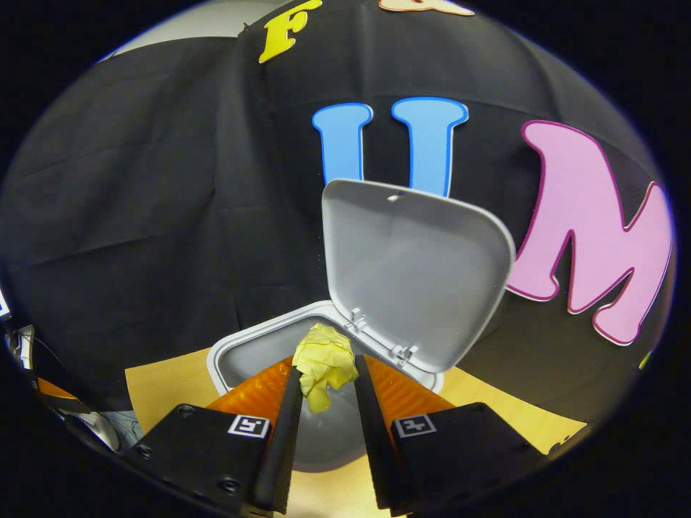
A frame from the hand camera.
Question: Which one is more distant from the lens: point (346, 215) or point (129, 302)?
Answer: Point (129, 302), it's more distant.

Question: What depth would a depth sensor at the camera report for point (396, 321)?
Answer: Point (396, 321) sits about 9.0 in away.

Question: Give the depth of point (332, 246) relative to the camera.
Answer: 9.8 in.

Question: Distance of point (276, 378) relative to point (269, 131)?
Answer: Roughly 24.5 in.

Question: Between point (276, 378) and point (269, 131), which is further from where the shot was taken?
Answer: Point (269, 131) is further.

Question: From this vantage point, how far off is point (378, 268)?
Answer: The depth is 8.6 in.

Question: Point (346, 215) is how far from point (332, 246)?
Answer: Looks like 1.9 in.

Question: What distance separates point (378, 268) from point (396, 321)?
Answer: That's roughly 2.7 in.

